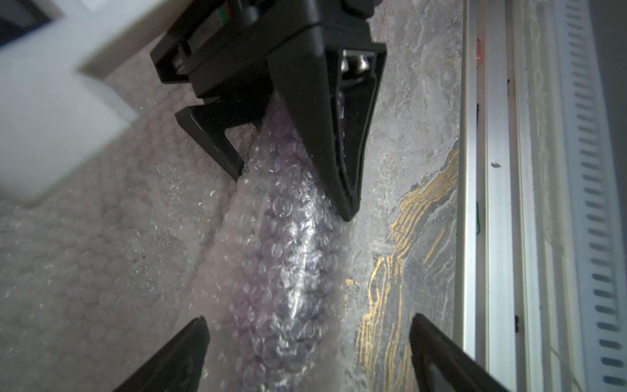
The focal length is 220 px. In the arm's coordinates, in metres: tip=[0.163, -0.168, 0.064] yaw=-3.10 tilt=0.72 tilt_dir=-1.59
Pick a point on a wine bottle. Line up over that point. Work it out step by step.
Wine bottle: at (268, 189)
Going straight down, the gripper lands at: (307, 323)
Gap right in the image ≈ -0.019 m
Gap up in the image ≈ 0.057 m
Image right, in the arm's axes = (cos(yaw), sin(yaw)) = (cos(-3.10), sin(-3.10)) = (-0.999, -0.042)
Image up, in the arm's axes = (-sin(yaw), cos(yaw)) = (0.042, -0.999)
Move = gap right × image right + gap up × image up = -0.019 × (-0.999, -0.042) + 0.057 × (0.042, -0.999) = (0.021, -0.056) m
Target = tip + move = (0.163, -0.168) + (0.021, -0.056) = (0.184, -0.224) m
Length of the move = √(0.021² + (-0.056)²) = 0.060 m
Already lined up (within 0.02 m)? 0.060 ≥ 0.02, so no
